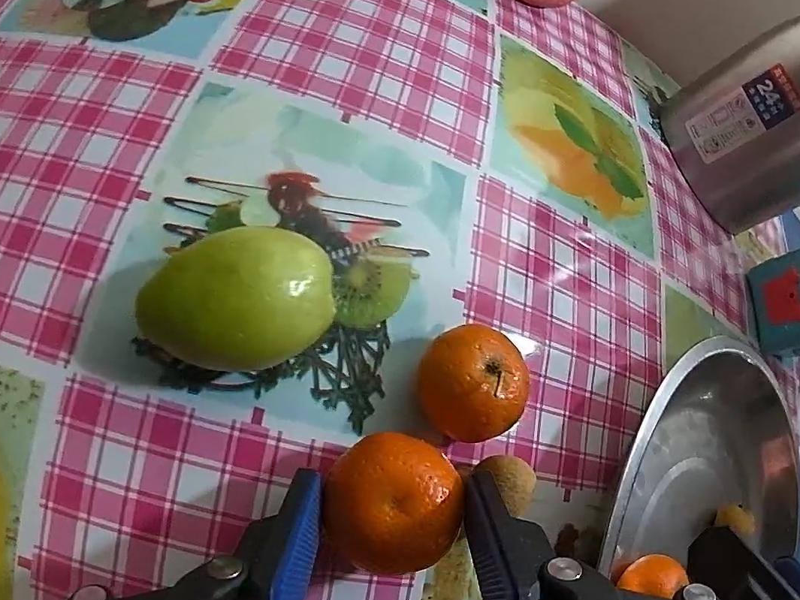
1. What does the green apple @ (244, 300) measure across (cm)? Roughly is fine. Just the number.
4
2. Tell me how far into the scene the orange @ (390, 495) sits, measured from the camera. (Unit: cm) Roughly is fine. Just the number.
11
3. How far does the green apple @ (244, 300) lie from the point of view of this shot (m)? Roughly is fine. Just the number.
0.11
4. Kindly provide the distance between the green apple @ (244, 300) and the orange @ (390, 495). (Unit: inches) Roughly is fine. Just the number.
2
